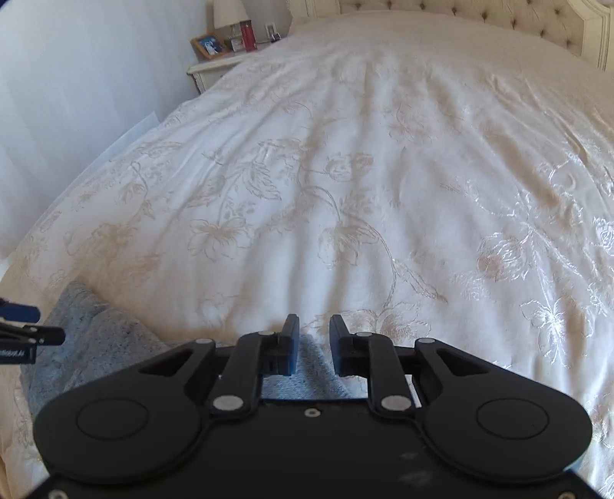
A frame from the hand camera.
Give an estimate of the distance between point (224,116) and point (553,274). In millimetres, please. Number only. 543
Of point (137,130) and point (553,274), which lies nearer to the camera? point (553,274)
I'm trying to tell which is farther from the camera, point (393,50) or point (224,116). point (393,50)
What is the distance between the camera and point (173,239) in millimetres? Number only. 276
Which is closer to the camera if you compare point (499,226) and point (196,352)? point (196,352)
